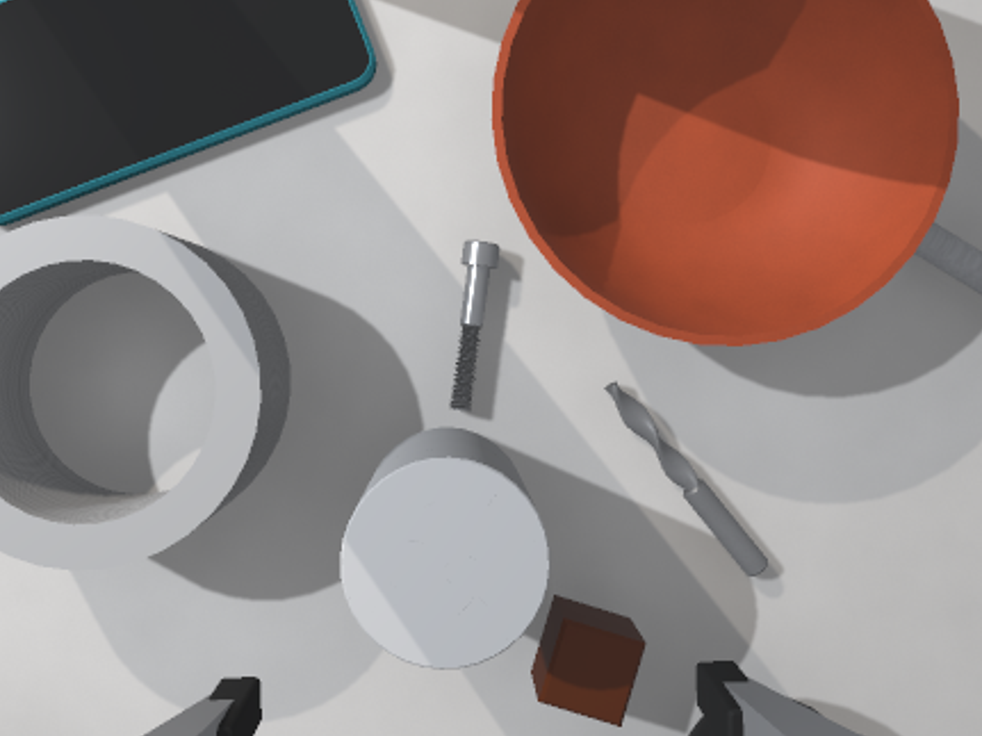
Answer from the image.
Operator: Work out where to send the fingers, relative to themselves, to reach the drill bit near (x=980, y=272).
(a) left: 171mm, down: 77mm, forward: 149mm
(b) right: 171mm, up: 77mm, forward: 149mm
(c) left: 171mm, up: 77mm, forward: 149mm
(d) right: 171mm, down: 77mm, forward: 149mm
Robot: b
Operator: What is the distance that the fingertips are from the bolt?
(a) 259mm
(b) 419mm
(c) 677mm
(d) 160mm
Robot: d
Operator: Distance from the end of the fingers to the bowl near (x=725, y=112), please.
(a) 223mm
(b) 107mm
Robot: a
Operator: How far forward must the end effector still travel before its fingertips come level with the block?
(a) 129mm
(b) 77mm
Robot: a
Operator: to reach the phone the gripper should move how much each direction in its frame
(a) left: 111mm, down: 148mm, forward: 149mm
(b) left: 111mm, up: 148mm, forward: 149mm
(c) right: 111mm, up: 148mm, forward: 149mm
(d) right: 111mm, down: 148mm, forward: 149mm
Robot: b
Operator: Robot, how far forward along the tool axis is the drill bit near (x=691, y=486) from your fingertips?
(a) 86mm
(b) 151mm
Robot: b
